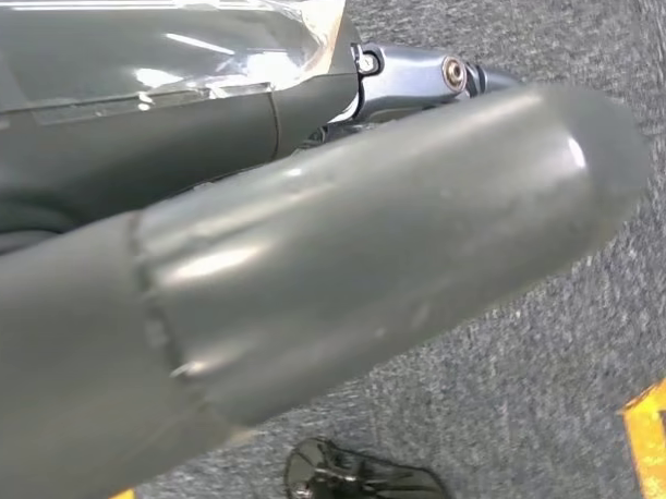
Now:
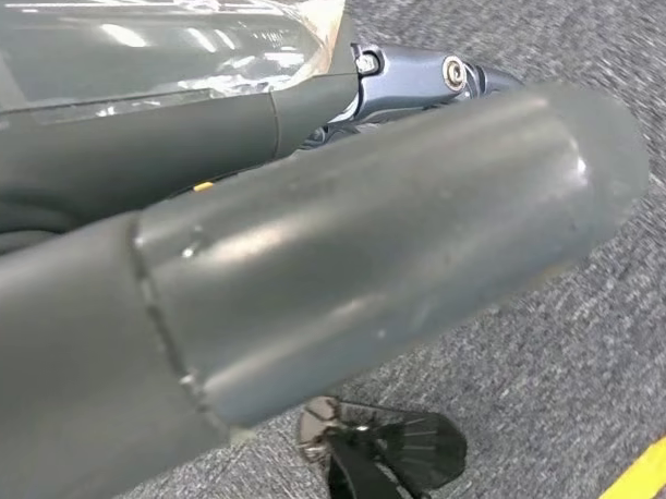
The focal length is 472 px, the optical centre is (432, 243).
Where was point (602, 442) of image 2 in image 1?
out of view
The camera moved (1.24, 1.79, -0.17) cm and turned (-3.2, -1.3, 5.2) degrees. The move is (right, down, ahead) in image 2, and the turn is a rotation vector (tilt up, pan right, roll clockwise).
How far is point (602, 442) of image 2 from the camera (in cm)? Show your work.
In image 1: out of view, so can't triangulate
Estimated depth ≈ 44.8 cm
